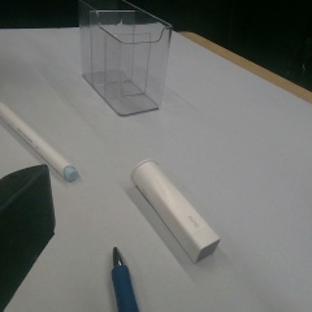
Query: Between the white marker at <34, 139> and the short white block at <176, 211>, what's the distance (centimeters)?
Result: The straight-line distance between the white marker at <34, 139> and the short white block at <176, 211> is 15.2 centimeters.
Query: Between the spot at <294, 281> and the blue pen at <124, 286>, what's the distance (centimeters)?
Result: The straight-line distance between the spot at <294, 281> and the blue pen at <124, 286> is 11.9 centimeters.
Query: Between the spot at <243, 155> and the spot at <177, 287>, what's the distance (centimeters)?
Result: The straight-line distance between the spot at <243, 155> and the spot at <177, 287> is 17.2 centimeters.
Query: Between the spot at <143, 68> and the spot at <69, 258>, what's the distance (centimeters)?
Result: The straight-line distance between the spot at <143, 68> and the spot at <69, 258> is 20.6 centimeters.
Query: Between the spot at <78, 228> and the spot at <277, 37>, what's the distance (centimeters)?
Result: The straight-line distance between the spot at <78, 228> and the spot at <277, 37> is 172.3 centimeters.
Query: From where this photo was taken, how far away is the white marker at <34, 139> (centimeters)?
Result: From the lens, the white marker at <34, 139> is about 26.5 centimeters away.
